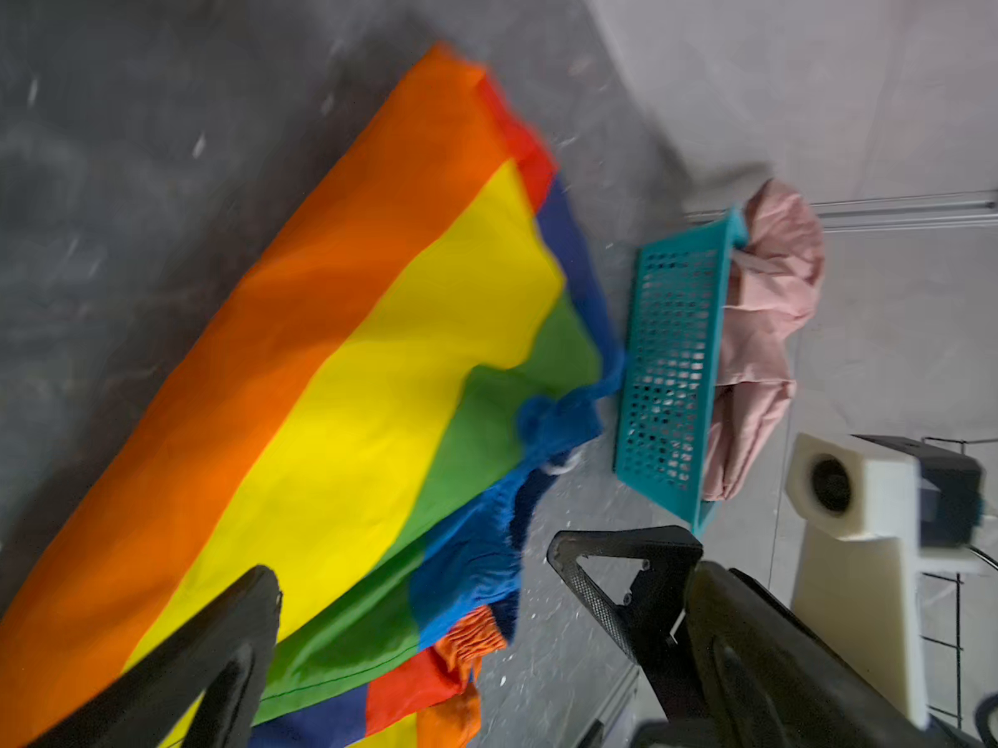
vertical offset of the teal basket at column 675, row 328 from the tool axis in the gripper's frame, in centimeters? Down 9.8cm.
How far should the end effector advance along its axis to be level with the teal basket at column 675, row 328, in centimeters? 37.7cm.
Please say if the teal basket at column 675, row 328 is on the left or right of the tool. Right.
